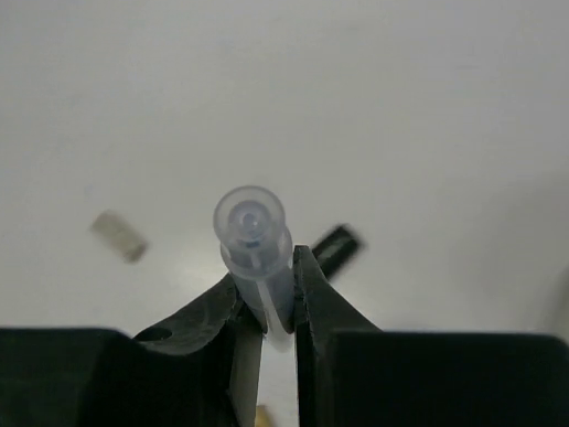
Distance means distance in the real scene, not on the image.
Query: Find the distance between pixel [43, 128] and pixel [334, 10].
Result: It comes to 33 centimeters.
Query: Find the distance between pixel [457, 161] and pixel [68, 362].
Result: It comes to 33 centimeters.
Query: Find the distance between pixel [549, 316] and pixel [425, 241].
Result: It comes to 9 centimeters.
